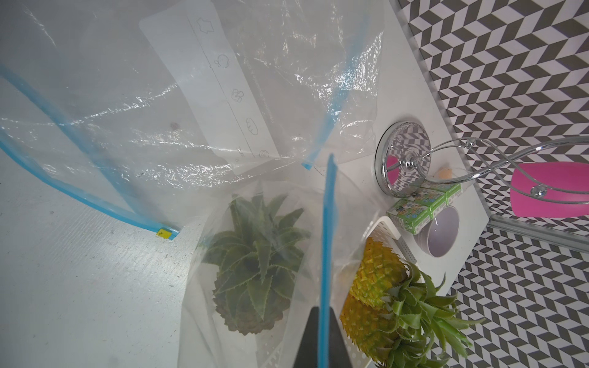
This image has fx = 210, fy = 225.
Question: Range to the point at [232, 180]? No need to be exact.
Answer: Seen from the camera, the point at [232, 180] lies at a depth of 0.30 m.

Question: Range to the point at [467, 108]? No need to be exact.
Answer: Seen from the camera, the point at [467, 108] lies at a depth of 0.44 m.

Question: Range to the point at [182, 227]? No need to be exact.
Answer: Seen from the camera, the point at [182, 227] lies at a depth of 0.28 m.

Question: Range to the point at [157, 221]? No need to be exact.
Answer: Seen from the camera, the point at [157, 221] lies at a depth of 0.27 m.

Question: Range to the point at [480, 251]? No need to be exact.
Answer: Seen from the camera, the point at [480, 251] lies at a depth of 0.69 m.

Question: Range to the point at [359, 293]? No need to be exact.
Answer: Seen from the camera, the point at [359, 293] lies at a depth of 0.33 m.

